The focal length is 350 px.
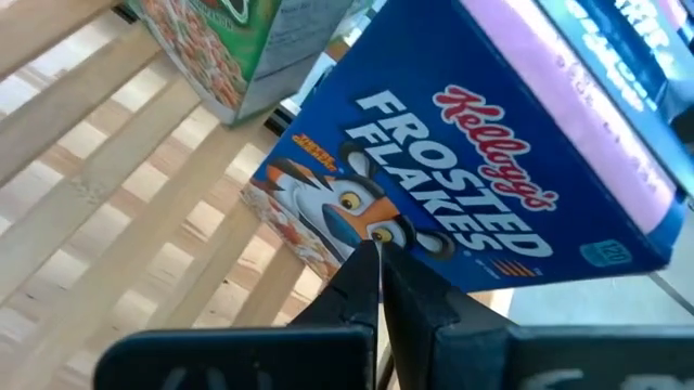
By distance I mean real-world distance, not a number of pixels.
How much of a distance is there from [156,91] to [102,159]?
0.120 ft

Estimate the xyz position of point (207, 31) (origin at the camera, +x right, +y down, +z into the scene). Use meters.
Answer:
(-0.051, -0.057, 0.122)

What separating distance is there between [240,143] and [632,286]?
268.6cm

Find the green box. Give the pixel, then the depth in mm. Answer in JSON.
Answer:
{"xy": [234, 43], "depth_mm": 116}

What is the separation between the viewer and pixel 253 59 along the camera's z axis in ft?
0.38

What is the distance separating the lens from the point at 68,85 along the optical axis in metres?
0.13

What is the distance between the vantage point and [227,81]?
0.14 metres

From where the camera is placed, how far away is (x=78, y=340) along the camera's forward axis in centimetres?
11.6

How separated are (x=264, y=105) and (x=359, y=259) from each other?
0.10 metres

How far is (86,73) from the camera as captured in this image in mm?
138

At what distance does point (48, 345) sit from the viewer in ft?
0.37

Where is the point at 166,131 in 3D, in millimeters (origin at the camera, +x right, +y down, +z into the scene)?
(-78, -27, 146)

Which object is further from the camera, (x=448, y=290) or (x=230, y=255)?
(x=230, y=255)

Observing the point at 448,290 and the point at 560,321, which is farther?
the point at 560,321

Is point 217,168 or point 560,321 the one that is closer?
point 217,168

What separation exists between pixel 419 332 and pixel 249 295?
3.69 inches

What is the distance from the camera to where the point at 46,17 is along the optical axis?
13.7 centimetres

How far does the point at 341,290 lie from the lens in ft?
0.23
